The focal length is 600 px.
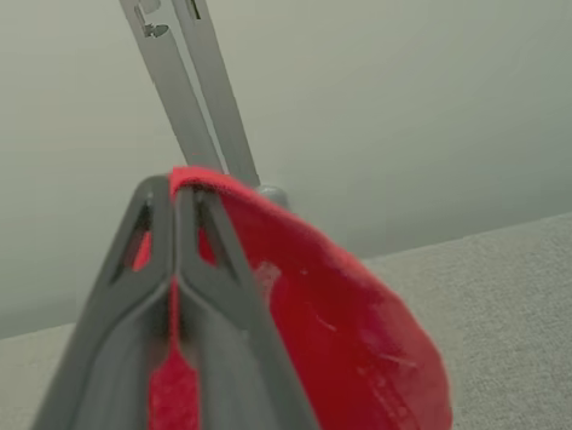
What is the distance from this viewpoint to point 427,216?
0.79 meters

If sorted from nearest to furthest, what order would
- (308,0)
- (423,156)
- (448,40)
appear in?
1. (308,0)
2. (448,40)
3. (423,156)

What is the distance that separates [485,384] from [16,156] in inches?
20.40

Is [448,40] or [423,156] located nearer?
[448,40]

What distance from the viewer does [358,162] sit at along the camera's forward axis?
723 mm

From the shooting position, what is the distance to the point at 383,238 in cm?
80.6

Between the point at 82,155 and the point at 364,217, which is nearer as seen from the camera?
the point at 82,155

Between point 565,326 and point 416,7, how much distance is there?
334 mm

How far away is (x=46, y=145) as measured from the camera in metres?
0.64

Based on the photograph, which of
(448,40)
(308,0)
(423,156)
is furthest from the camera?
(423,156)

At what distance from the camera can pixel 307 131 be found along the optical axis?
68.6cm

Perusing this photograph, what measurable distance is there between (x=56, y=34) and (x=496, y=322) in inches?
17.94

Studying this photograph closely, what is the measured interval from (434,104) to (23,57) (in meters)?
0.44

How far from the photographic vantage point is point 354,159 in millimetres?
720

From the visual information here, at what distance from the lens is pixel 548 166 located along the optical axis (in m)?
0.76

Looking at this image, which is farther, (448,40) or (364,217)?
(364,217)

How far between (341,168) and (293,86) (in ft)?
0.42

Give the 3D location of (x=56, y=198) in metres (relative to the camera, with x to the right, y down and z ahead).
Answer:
(-0.276, -0.017, 0.691)

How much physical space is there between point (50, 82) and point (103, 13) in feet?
0.33

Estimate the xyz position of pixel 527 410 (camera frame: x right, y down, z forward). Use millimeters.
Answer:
(127, 104, 369)

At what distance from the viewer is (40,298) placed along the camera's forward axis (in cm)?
79.4

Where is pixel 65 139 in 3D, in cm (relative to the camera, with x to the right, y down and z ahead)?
(-24.6, -8.2, 64.1)

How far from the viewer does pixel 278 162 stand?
2.329ft
